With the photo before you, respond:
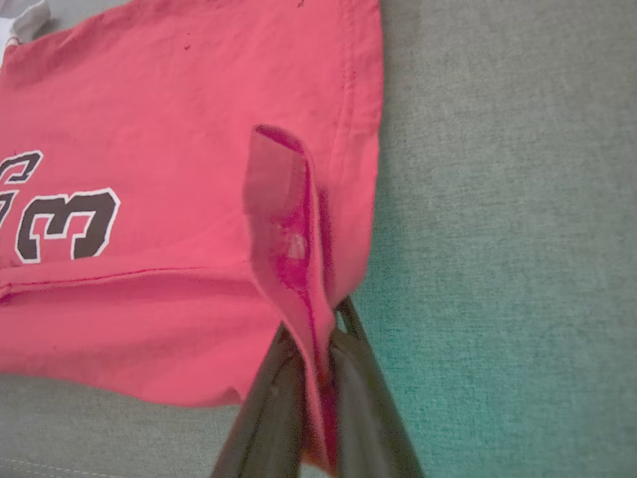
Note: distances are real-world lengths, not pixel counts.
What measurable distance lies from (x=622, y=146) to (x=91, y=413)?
10.40 inches

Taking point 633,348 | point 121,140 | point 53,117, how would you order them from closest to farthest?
point 633,348 < point 121,140 < point 53,117

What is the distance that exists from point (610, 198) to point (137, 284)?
0.638 ft

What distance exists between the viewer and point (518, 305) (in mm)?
116

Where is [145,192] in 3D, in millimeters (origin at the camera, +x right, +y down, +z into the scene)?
(-88, -23, 168)

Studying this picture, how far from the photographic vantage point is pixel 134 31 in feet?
0.70

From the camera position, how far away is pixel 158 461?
14.6cm

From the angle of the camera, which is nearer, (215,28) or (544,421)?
(544,421)

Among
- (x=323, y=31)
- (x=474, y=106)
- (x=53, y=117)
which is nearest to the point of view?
(x=474, y=106)

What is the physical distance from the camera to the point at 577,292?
0.11 metres

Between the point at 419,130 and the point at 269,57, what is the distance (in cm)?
8.6

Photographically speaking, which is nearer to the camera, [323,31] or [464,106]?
[464,106]

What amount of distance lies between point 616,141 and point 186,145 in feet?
0.61

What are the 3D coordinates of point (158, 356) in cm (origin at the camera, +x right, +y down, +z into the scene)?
(-7.0, 5.2, 13.9)

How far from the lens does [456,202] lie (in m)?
0.13

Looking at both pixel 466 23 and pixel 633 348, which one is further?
pixel 466 23

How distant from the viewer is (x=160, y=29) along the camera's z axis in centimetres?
20.6

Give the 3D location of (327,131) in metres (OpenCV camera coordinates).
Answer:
(0.004, -0.045, 0.144)

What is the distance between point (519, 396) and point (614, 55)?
14.0cm

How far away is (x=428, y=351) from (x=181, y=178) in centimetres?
13.8

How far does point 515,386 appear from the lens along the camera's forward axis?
11.1 centimetres

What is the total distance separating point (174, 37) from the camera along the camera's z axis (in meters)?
0.20

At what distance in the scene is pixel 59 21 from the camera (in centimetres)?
26.6
